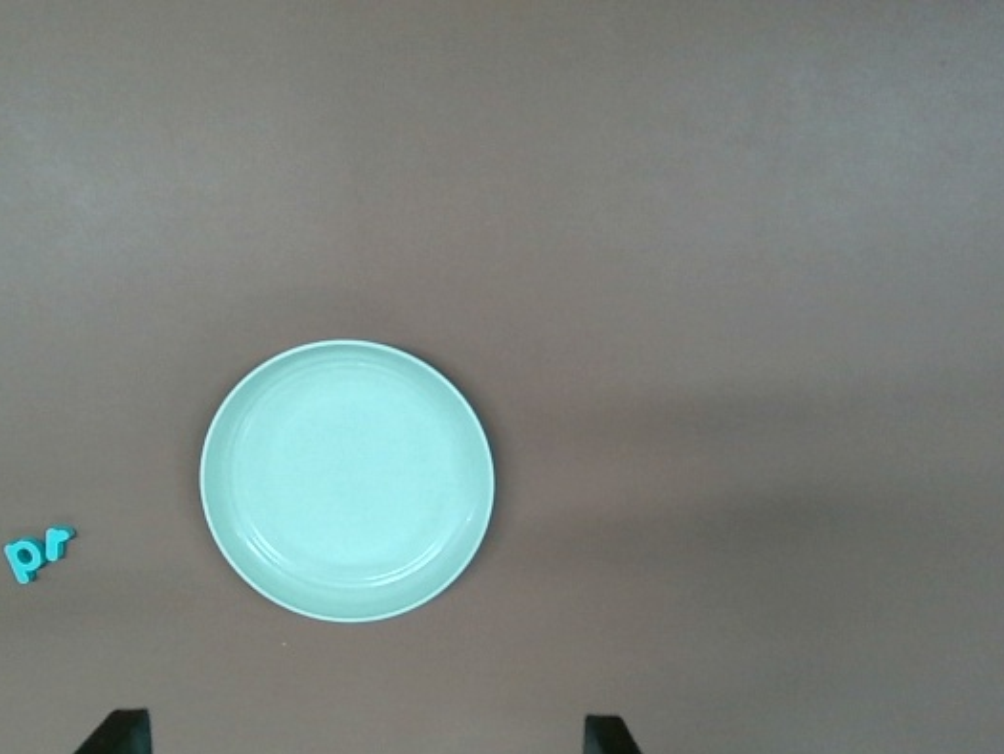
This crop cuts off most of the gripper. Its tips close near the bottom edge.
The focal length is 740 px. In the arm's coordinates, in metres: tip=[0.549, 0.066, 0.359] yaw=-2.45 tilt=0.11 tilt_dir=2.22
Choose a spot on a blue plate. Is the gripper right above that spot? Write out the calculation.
Blue plate: at (349, 477)
Going straight down, the gripper lands at: (404, 433)
Error right in the picture ≈ -0.040 m
Error up in the picture ≈ -0.031 m
Picture right, in the arm's axes = (cos(yaw), sin(yaw)) = (cos(-2.45), sin(-2.45)) = (-0.770, -0.638)
Picture up, in the arm's axes = (-sin(yaw), cos(yaw)) = (0.638, -0.770)
Move = error right × picture right + error up × picture up = -0.040 × (-0.770, -0.638) + (-0.031) × (0.638, -0.770) = (0.011, 0.049) m
Goal = tip + move = (0.549, 0.066) + (0.011, 0.049) = (0.560, 0.115) m
Distance to move = √(0.011² + 0.049²) = 0.050 m
Lined up (within 0.02 m)? 0.050 ≥ 0.02, so no
